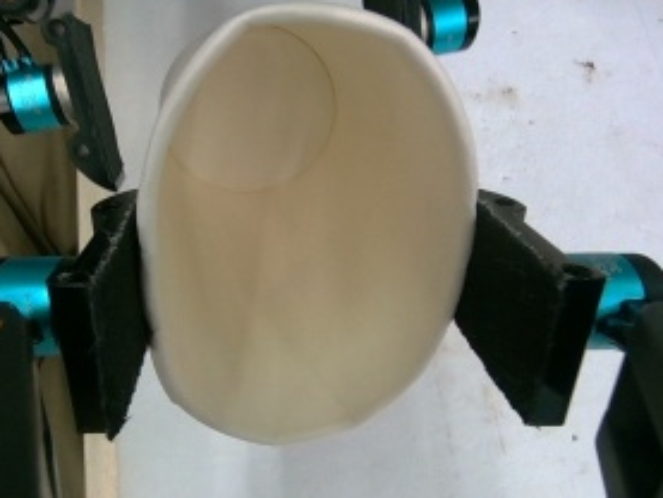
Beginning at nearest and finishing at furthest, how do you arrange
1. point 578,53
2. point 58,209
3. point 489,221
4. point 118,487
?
point 489,221 → point 118,487 → point 578,53 → point 58,209

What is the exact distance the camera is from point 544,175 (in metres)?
0.279

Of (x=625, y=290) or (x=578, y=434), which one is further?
(x=578, y=434)

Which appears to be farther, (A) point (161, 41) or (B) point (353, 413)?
(A) point (161, 41)

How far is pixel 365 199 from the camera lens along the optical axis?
5.08 inches

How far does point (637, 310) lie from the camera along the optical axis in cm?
8.0

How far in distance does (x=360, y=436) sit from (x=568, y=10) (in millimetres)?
260

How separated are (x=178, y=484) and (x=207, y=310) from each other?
13.6 cm

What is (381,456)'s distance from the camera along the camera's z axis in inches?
8.90

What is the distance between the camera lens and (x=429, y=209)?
0.107 m

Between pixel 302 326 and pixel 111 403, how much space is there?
0.053 m

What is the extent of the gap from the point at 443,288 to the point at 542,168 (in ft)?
0.653

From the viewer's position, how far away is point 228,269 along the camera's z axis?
5.03 inches

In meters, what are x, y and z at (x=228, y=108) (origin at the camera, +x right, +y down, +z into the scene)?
(-0.029, -0.039, 0.142)

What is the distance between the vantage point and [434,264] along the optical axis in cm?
10.7

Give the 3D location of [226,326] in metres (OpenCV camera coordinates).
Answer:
(-0.023, 0.017, 0.112)

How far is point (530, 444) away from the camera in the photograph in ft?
0.785

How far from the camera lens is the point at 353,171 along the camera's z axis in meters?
0.135

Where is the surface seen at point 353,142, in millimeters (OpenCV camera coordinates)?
(5, -27, 135)

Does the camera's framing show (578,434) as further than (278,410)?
Yes

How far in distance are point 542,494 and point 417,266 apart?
0.175 m

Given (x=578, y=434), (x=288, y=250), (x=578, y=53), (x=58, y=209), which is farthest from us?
(x=58, y=209)

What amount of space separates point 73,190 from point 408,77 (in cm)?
31.0
